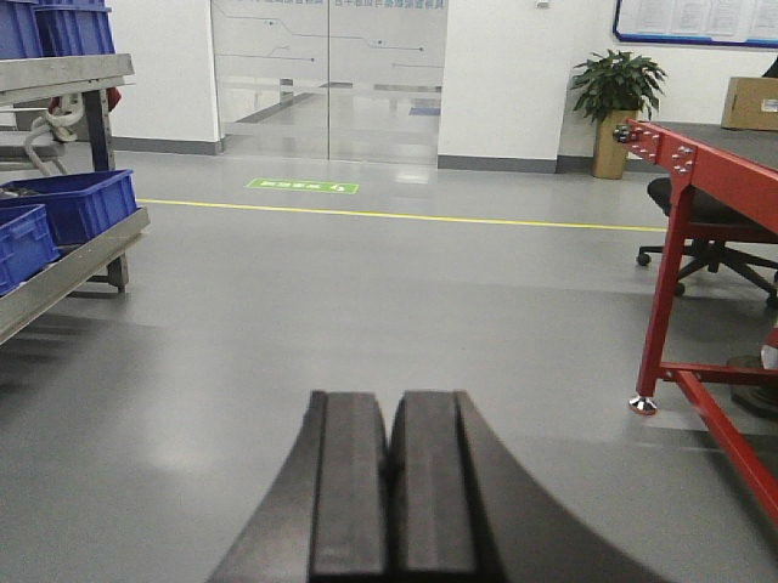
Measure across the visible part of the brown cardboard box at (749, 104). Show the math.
Real size ≈ 15.9 cm
Edges: (749, 78), (749, 128)
Size in the image = 128 − 78 = 50 px
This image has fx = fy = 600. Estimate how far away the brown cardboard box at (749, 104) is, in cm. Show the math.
Depth = focal length × real size ÷ size in the image = 600 × 15.9 ÷ 50 = 190.8 cm
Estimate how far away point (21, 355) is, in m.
1.95
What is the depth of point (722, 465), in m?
1.57
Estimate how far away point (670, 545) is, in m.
1.31
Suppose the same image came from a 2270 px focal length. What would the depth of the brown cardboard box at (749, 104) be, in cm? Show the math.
Depth = focal length × real size ÷ size in the image = 2270 × 15.9 ÷ 50 = 721.9 cm
